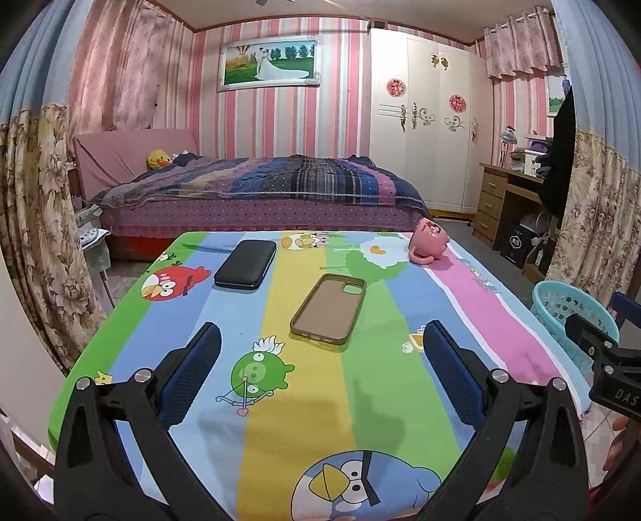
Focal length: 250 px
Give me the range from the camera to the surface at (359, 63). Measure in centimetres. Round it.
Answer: 243 cm
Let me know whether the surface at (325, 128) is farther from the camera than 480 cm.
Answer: no
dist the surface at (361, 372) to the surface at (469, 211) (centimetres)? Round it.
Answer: 302 cm
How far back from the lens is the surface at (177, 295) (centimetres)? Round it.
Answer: 35 cm
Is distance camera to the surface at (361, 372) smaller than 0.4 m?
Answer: yes
